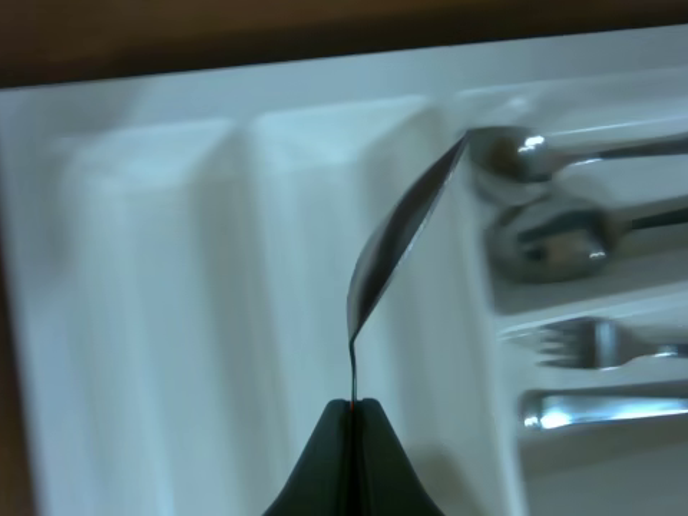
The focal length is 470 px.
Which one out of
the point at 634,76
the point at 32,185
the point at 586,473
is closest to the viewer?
the point at 32,185

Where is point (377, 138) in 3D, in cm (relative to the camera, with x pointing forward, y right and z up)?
(22.4, 1.6, 5.8)

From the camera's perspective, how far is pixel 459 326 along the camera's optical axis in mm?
201

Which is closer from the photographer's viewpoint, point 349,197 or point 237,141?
point 237,141

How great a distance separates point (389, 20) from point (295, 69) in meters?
0.082

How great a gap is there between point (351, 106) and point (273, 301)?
0.098 metres

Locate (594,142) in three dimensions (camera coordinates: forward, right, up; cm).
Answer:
(24.5, 13.5, 6.2)

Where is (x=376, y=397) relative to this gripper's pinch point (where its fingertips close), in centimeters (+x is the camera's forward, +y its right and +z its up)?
(14.1, 1.4, -3.7)

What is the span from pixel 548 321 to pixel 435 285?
0.170ft

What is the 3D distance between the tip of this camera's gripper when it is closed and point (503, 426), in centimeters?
11.8

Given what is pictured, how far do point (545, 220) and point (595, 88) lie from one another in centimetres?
6.6

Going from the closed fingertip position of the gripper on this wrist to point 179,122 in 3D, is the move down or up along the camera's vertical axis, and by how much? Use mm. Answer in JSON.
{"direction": "up", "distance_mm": 88}

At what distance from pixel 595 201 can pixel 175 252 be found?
219 mm

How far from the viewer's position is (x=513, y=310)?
198mm

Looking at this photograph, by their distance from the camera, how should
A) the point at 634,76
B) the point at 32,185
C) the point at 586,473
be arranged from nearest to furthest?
the point at 32,185
the point at 634,76
the point at 586,473

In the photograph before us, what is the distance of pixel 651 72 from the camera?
0.670 ft

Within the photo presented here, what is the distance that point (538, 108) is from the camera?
22.7cm

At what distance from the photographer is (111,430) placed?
0.709 ft

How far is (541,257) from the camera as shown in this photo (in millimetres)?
235

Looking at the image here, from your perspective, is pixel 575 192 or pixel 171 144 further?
pixel 575 192

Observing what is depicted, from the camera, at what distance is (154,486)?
21.9 centimetres

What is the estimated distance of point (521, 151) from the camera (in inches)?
9.05

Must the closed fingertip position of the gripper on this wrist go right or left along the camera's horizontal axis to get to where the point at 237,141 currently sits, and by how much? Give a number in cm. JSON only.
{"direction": "left", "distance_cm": 4.7}

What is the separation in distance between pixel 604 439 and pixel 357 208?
17.8 centimetres

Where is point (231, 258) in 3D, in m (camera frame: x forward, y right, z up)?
(0.230, -0.055, 0.000)

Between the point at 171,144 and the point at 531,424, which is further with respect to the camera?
the point at 531,424

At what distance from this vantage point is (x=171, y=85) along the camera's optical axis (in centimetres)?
18.7
